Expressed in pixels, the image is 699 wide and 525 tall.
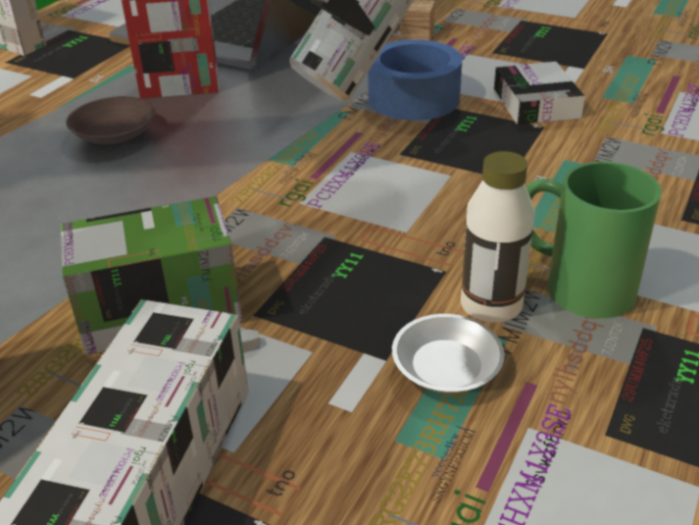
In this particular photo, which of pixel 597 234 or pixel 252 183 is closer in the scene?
pixel 597 234

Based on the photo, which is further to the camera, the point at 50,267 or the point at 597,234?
the point at 50,267

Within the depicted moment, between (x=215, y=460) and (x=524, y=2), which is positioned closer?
(x=215, y=460)

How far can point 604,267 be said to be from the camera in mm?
608

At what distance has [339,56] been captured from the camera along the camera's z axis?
2.419ft

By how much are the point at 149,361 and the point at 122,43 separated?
688 mm

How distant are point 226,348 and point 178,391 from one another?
0.05 metres

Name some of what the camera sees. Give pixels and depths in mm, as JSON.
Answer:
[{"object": "box", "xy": [146, 265], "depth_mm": 588}, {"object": "bowl", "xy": [111, 119], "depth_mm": 906}]

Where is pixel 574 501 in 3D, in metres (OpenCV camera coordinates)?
(0.135, 0.144, 0.507)

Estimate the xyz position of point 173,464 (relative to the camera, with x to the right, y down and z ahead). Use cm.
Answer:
(-9.9, 11.3, 47.1)

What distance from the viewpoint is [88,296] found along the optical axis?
23.20 inches

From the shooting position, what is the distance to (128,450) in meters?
0.46

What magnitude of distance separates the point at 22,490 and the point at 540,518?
0.29m

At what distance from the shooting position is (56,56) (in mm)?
1055

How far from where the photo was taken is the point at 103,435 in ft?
1.52

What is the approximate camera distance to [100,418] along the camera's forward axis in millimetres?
474

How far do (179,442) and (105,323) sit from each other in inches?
6.45

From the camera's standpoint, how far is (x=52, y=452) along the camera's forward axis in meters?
0.46
